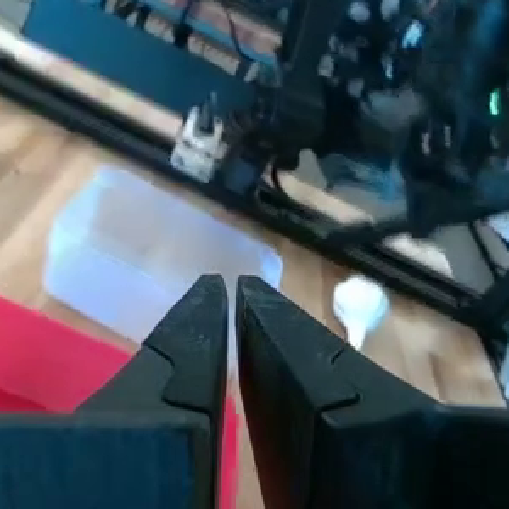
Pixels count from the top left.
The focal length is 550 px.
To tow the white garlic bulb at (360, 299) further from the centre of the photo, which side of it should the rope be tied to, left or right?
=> Right
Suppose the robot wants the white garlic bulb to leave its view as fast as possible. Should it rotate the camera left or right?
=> Left
